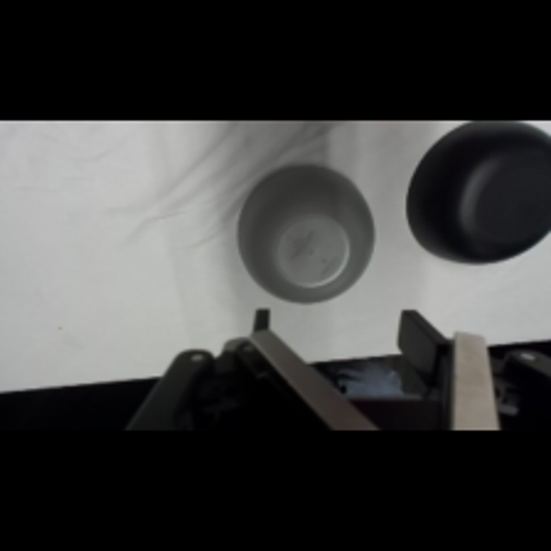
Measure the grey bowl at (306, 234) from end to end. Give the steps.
Physical size ≈ 16.1 cm
Edges: (306, 166), (306, 301)
Size in pixels = 301 - 166 = 135 px
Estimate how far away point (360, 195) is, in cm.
35.6
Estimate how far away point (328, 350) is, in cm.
45.4
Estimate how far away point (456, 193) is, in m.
0.33
